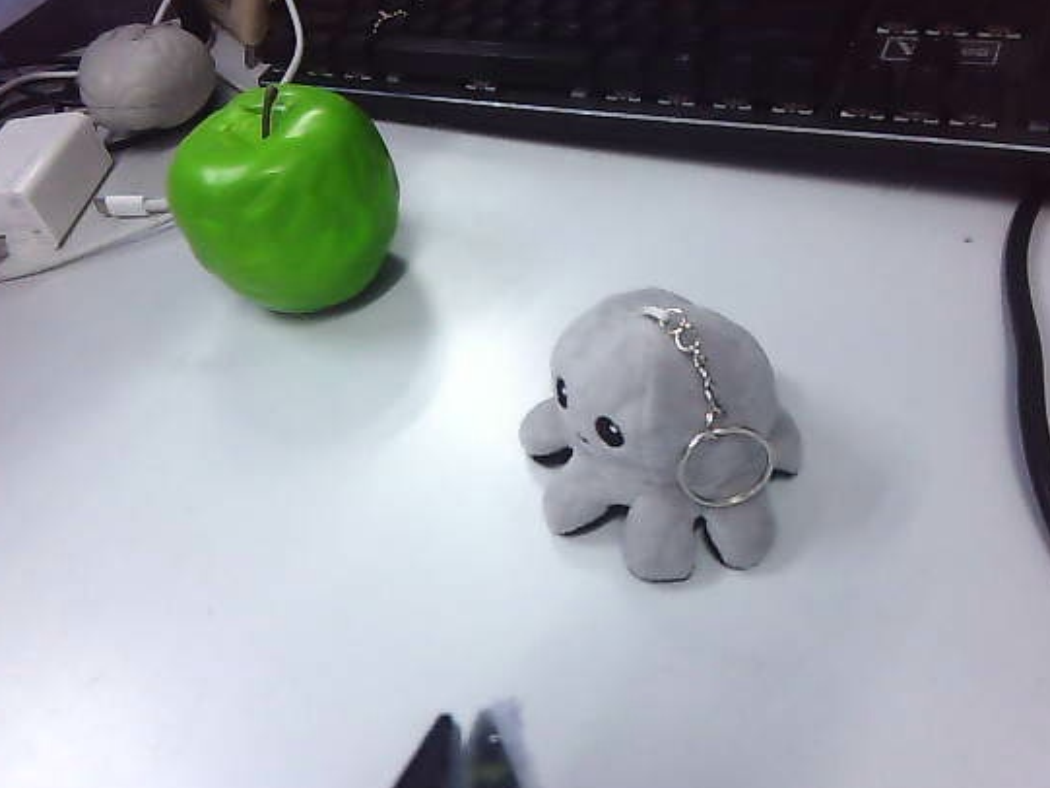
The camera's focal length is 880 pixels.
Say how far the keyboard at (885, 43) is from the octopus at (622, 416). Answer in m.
0.217 m
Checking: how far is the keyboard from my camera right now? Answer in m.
0.347 m
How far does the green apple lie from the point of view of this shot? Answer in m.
0.297 m
